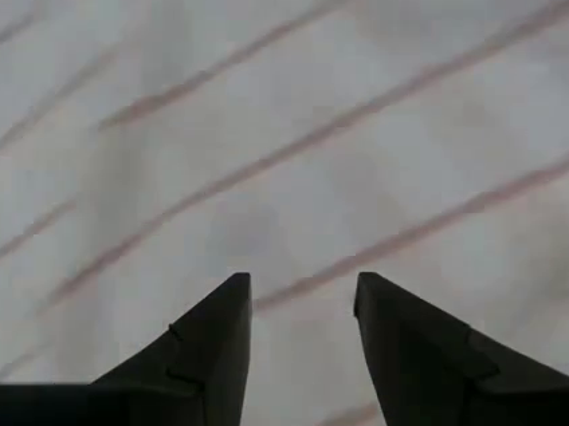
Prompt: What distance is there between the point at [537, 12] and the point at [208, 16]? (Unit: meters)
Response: 0.171 meters

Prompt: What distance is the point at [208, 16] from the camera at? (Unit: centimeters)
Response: 25.2 centimeters

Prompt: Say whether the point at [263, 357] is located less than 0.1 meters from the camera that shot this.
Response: no

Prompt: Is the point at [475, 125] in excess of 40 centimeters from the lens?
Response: no

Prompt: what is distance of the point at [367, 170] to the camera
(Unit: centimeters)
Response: 21.4 centimeters

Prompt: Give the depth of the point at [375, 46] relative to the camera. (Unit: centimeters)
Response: 22.6 centimeters

